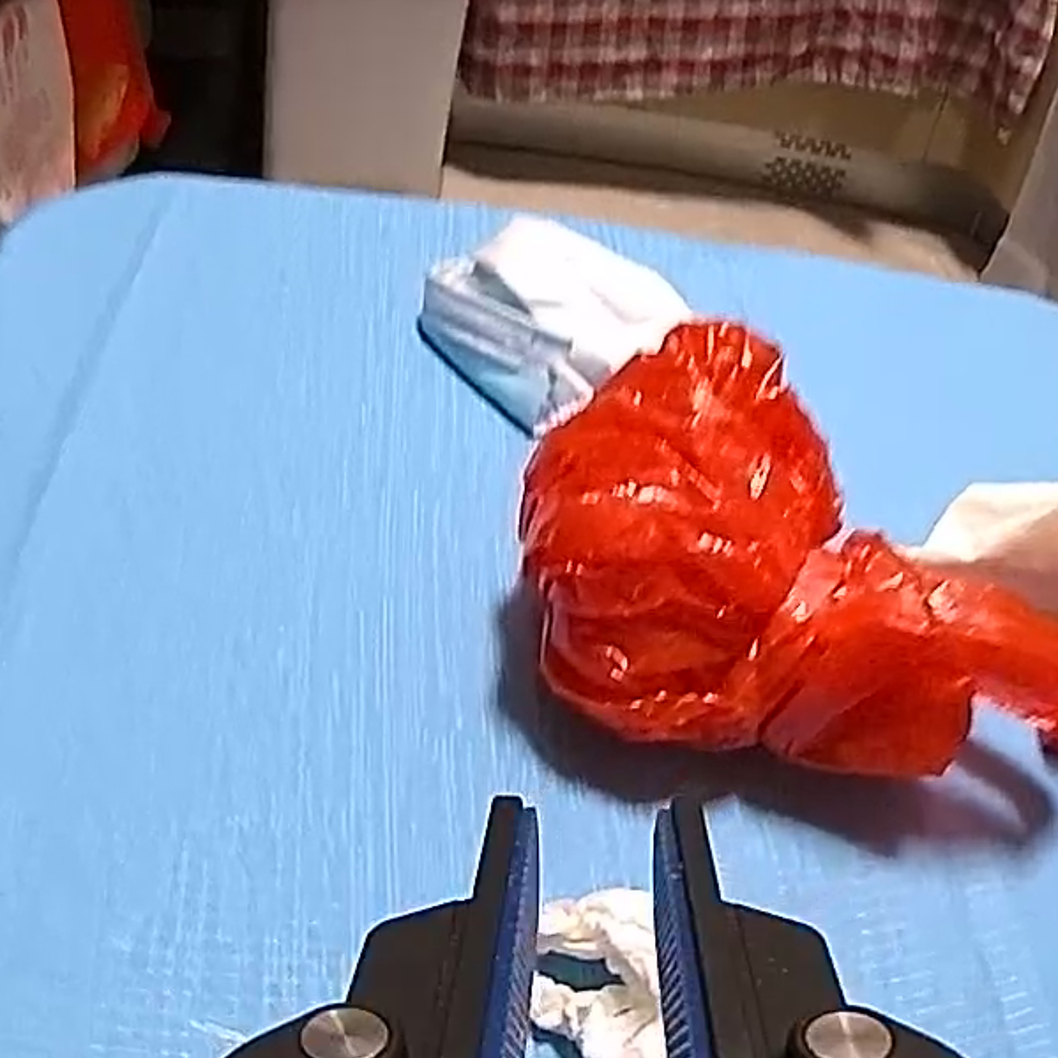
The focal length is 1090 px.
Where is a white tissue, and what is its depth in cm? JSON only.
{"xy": [613, 1028], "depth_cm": 16.9}
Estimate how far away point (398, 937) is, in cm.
9.2
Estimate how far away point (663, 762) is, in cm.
23.7
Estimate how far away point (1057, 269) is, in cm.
97.6
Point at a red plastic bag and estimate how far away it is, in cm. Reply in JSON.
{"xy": [702, 590], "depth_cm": 21.2}
